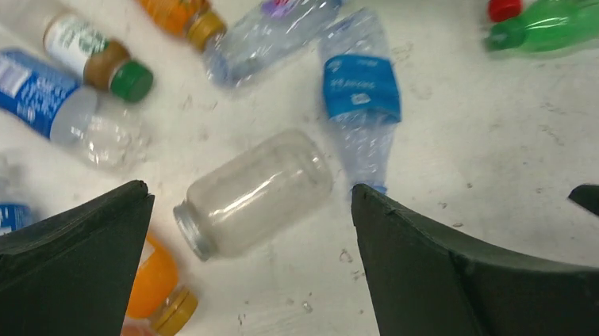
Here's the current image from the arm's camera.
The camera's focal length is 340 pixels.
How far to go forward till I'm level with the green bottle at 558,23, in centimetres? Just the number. 25.0
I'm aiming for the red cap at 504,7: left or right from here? right
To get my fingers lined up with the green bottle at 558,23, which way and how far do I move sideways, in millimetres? 314 right
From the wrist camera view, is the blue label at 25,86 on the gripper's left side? Yes.
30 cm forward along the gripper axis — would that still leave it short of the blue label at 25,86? No.
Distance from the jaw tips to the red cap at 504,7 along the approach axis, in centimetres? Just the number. 26.9
